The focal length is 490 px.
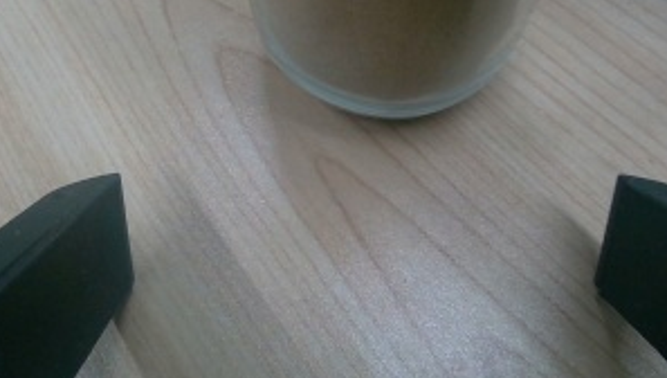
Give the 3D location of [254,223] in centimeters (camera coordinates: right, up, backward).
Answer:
(-2.1, -0.9, -13.0)

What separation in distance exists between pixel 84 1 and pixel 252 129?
0.08 meters

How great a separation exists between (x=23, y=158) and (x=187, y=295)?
65 millimetres

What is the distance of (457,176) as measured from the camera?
0.14m

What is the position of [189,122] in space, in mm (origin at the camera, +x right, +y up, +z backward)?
(-42, 20, -142)

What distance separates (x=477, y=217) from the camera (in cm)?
13.1

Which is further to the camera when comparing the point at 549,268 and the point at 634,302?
the point at 549,268

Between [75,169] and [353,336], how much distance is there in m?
0.09

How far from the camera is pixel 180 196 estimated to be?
5.21 inches

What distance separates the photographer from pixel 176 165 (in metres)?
0.14

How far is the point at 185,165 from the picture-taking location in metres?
0.14

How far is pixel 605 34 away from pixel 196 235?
0.462 feet

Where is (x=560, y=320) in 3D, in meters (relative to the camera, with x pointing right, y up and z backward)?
(0.054, -0.031, -0.121)

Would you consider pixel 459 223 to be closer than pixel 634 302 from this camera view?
No

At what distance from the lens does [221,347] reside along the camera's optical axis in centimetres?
11.7

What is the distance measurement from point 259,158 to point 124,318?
0.174 ft

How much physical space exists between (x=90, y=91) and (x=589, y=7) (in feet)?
0.54

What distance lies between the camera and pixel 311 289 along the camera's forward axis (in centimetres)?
12.3

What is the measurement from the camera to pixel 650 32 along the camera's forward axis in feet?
0.52

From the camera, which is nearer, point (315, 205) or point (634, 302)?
point (634, 302)

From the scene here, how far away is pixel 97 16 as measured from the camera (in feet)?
0.52
